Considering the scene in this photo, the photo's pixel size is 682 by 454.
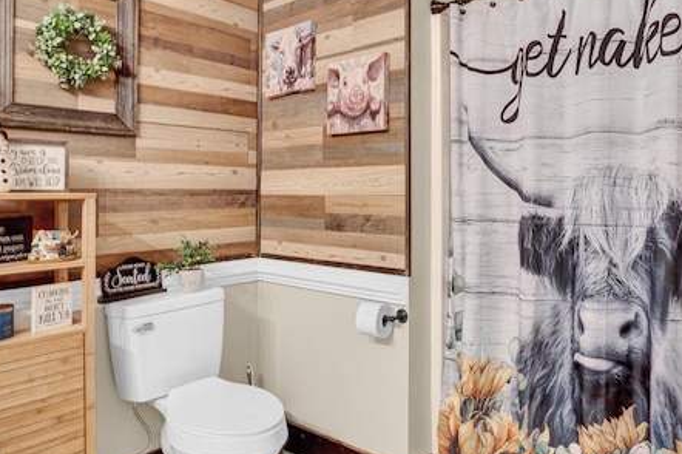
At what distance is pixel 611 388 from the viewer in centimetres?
178

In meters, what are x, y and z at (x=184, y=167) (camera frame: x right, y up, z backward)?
(-0.68, 0.26, -2.43)

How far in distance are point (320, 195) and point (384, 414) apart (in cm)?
97

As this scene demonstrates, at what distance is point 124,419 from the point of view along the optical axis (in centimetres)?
225

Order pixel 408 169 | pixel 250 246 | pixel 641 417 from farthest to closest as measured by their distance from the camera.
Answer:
pixel 250 246
pixel 408 169
pixel 641 417

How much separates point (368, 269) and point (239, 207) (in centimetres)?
76

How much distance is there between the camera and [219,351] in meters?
2.31

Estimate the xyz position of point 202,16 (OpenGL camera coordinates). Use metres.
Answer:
(-0.61, 0.93, -2.47)

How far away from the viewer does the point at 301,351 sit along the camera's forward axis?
251 cm

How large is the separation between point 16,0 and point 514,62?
1.76 metres

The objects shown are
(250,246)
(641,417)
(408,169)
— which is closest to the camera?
(641,417)

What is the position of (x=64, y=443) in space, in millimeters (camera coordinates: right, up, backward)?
(-882, -695, -1807)

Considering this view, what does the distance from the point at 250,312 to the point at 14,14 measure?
59.5 inches

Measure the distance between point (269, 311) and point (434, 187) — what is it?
1021 mm

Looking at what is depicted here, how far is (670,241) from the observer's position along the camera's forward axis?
5.41 ft

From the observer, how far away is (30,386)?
174cm

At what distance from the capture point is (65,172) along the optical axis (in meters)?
2.08

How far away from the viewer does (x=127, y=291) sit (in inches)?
84.8

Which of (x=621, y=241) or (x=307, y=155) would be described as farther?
(x=307, y=155)

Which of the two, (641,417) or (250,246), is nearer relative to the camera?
(641,417)

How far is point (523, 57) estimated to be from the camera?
1.96 m

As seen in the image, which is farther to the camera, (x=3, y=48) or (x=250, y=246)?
(x=250, y=246)

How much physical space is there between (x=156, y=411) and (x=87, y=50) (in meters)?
1.46
